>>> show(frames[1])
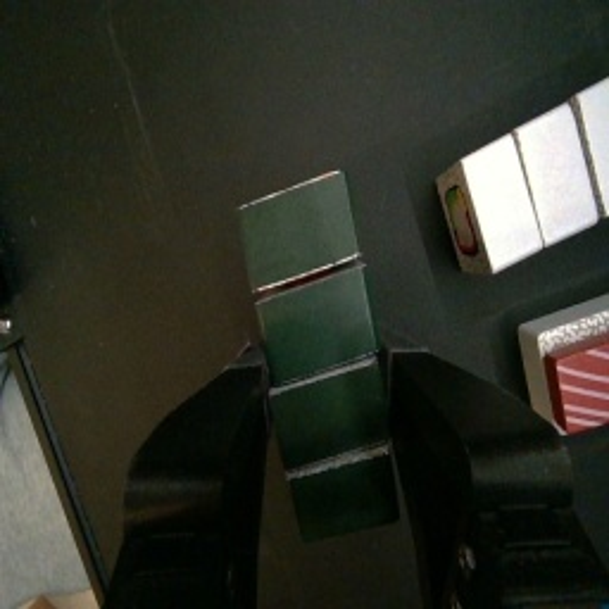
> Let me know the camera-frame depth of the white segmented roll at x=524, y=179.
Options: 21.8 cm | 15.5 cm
15.5 cm
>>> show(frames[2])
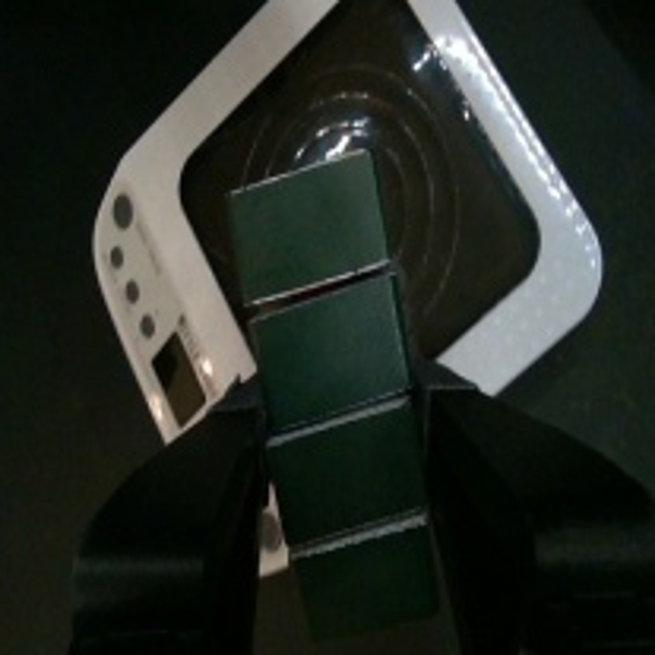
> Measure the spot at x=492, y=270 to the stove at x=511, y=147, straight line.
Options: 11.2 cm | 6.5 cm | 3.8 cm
3.8 cm
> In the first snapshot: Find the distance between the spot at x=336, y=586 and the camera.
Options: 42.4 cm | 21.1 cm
21.1 cm
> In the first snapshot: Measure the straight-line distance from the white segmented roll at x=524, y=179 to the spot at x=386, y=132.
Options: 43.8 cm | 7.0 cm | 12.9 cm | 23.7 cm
7.0 cm
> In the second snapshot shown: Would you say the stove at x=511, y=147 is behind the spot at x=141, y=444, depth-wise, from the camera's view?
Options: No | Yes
No
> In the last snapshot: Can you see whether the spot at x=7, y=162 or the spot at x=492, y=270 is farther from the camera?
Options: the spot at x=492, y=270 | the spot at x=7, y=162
the spot at x=7, y=162
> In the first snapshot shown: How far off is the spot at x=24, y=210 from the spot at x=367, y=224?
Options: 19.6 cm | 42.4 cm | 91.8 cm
19.6 cm
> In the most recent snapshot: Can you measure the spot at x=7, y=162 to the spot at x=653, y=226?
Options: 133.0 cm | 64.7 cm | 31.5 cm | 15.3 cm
31.5 cm
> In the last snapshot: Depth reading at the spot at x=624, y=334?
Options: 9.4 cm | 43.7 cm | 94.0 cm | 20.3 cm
20.3 cm
